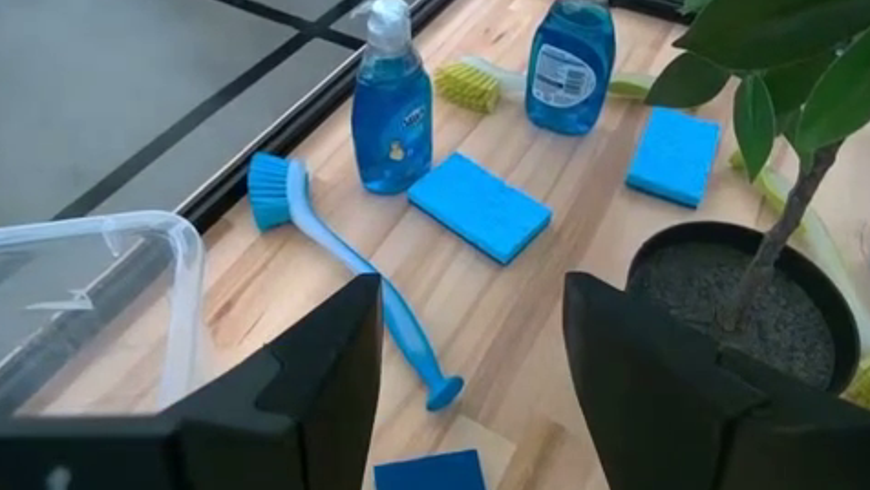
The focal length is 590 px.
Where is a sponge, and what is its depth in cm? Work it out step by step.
Location: (671, 161)
Edge pixels: (639, 144), (710, 167)
Size in the image = sqrt((710 - 639)^2 + (167 - 144)^2) = 75 px
Actual size ≈ 6.3 cm
Depth = focal length * actual size / size in the image = 590 * 6.3 / 75 = 49.6 cm
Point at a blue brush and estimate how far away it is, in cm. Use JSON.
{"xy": [278, 178], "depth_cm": 48.1}
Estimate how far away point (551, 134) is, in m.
0.562
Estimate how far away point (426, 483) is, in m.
0.344
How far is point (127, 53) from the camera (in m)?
2.125
